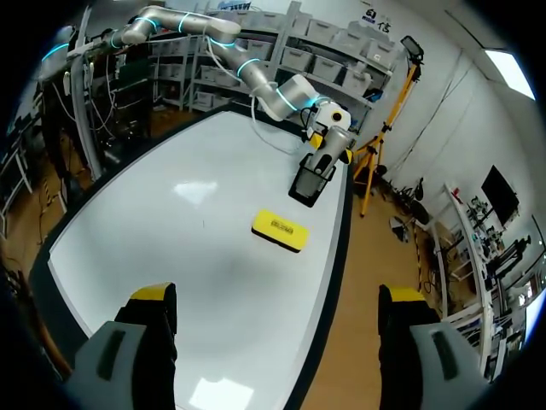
Query: What does the yellow eraser seen at (274,228) measure across (millimeters)? Digits only.
Result: 52
Query: From this vantage point, how far off is the yellow eraser seen at (274,228) (millimeters)? Digits only.
Result: 344
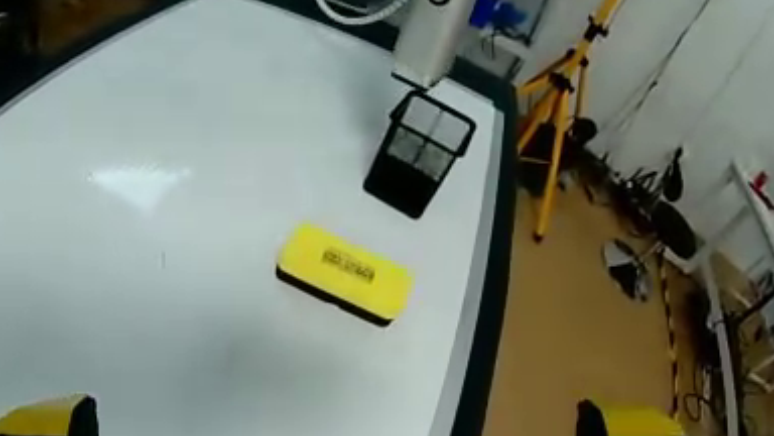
Query: From this vantage point, how far off is the yellow eraser seen at (319,263) (millimeters)? Digits only.
Result: 345
